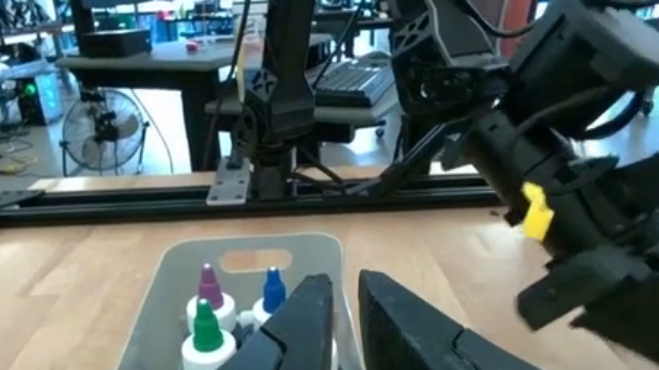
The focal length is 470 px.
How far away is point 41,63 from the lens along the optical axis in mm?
4113

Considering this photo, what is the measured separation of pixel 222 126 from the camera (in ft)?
3.081

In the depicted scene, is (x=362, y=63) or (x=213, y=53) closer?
(x=213, y=53)

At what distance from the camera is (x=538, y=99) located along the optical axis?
30.5cm

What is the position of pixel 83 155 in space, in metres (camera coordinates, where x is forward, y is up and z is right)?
(2.963, 0.195, -1.599)

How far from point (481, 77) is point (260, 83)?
0.944 ft

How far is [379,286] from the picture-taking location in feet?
0.316

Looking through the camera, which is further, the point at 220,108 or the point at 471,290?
the point at 220,108

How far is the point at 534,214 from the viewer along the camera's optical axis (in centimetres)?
31.2

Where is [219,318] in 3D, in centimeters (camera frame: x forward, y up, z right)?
(25.0, -7.2, -6.0)

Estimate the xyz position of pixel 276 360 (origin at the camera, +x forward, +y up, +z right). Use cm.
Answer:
(6.4, -2.4, -0.7)

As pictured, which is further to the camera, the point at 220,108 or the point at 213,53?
the point at 213,53

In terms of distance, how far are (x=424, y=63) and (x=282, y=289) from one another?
0.196 meters

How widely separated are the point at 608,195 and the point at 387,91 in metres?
0.709

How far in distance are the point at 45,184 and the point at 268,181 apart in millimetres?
361

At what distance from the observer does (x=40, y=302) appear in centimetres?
42.4

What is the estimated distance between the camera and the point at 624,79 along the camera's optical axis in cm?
26.9

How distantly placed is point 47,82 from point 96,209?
4274mm

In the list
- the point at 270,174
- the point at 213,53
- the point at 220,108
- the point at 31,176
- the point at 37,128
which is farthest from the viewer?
the point at 37,128

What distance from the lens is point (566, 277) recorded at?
247 mm

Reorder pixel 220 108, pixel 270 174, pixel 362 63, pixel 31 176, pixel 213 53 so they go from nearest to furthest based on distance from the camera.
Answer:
1. pixel 270 174
2. pixel 220 108
3. pixel 213 53
4. pixel 362 63
5. pixel 31 176

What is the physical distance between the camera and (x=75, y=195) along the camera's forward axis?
613mm

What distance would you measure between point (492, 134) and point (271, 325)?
28.4cm
